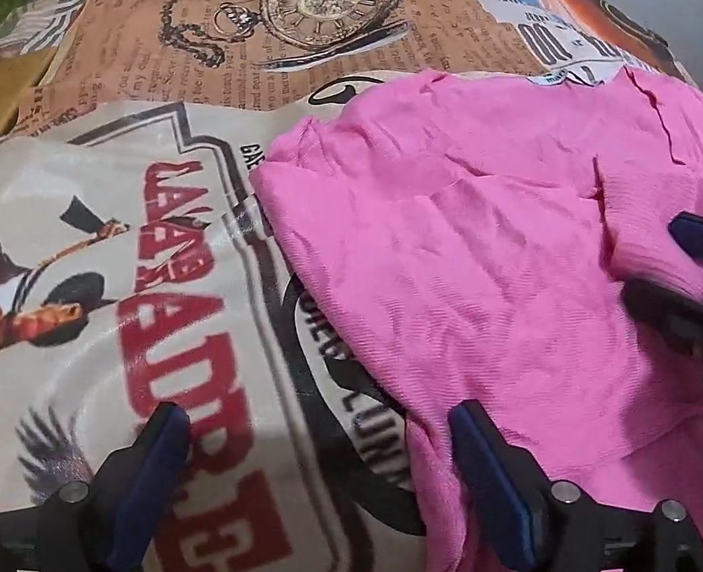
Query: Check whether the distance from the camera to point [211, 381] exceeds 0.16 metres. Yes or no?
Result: No.
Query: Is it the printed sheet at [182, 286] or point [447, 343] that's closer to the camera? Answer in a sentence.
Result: Point [447, 343] is nearer the lens.
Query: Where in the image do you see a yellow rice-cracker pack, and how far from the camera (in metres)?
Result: I can't spot any yellow rice-cracker pack.
